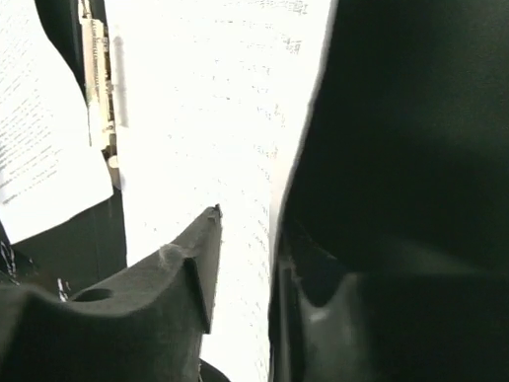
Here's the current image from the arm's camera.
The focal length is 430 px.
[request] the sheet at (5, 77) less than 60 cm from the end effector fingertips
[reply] yes
